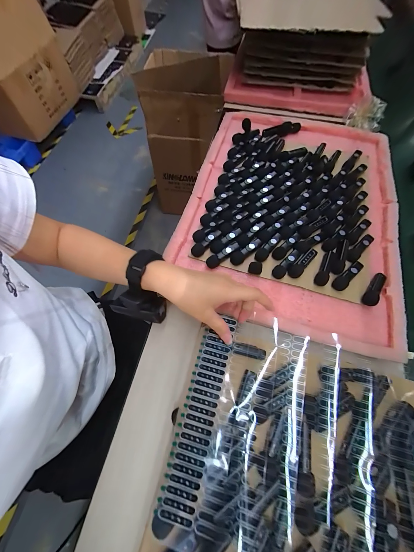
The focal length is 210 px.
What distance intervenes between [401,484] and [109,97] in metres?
2.690

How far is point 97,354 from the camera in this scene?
34.8 centimetres

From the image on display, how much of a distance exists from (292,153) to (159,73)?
24.31 inches

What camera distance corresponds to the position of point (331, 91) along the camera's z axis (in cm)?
57.0

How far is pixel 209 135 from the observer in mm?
888

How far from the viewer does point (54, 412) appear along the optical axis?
0.235 m

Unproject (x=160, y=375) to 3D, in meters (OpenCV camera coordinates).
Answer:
(-0.064, 0.139, 0.291)

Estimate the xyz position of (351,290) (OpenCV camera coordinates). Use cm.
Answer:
(22.8, 2.3, 32.8)

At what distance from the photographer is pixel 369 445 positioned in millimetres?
221

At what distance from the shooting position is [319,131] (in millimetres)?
498

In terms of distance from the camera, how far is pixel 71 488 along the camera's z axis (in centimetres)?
34.7

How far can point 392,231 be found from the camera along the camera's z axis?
1.201 ft

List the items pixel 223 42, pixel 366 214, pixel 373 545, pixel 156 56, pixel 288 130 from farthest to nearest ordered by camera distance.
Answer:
1. pixel 223 42
2. pixel 156 56
3. pixel 288 130
4. pixel 366 214
5. pixel 373 545

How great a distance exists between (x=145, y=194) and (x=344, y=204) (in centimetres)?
132.4

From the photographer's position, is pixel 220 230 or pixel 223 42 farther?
pixel 223 42

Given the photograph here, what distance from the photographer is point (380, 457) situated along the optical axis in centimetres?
21.8

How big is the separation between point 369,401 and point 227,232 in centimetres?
29.1

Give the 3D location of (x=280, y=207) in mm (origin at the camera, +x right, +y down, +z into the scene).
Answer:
(135, -127, 384)

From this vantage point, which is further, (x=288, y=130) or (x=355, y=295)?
(x=288, y=130)

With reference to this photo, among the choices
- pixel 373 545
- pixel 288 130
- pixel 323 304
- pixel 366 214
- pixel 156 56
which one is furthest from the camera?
pixel 156 56

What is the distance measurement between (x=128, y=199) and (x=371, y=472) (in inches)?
64.21

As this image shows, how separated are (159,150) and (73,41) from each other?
175.2 cm

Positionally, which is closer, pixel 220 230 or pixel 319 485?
pixel 319 485
